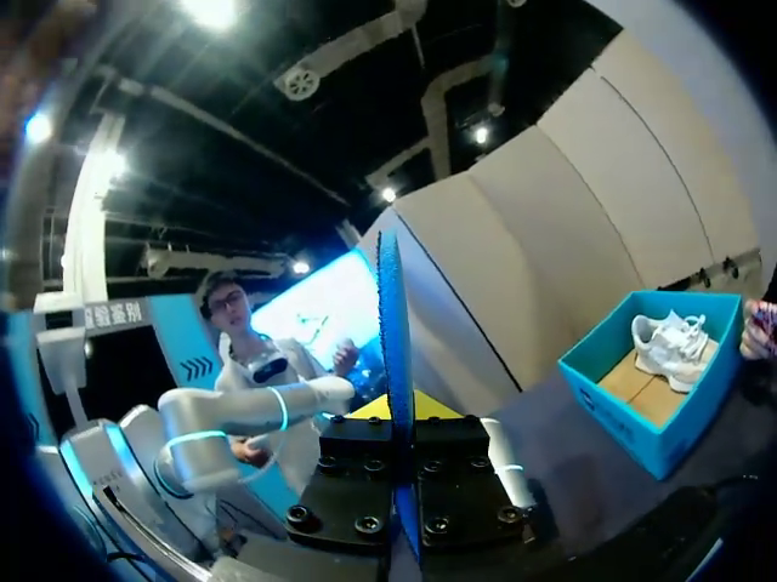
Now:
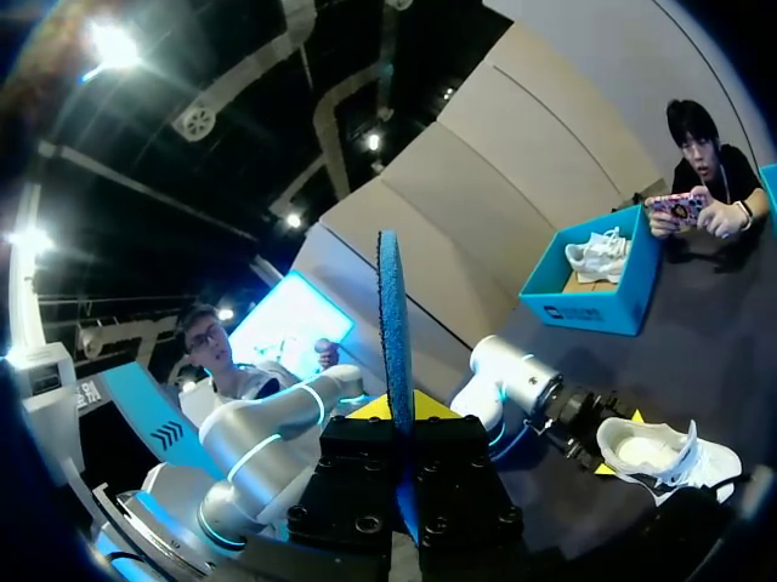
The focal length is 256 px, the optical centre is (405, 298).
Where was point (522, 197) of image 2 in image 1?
[615, 230]
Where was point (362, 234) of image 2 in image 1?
[431, 229]
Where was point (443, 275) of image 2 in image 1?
[510, 294]
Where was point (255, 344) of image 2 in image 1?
[299, 312]
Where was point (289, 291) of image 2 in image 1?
[345, 269]
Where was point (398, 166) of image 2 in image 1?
[489, 165]
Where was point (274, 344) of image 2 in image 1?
[318, 317]
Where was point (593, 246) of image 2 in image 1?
[666, 330]
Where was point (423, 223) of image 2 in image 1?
[504, 232]
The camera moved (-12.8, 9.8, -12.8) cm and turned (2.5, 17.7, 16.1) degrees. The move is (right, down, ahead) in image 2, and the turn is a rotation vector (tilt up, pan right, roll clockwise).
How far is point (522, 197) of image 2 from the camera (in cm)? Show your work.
In image 1: (615, 230)
Lens distortion: too large to triangulate
Depth ~ 209.6 cm
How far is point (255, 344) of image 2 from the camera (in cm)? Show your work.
In image 1: (299, 312)
Lens distortion: too large to triangulate
Depth ~ 155.3 cm
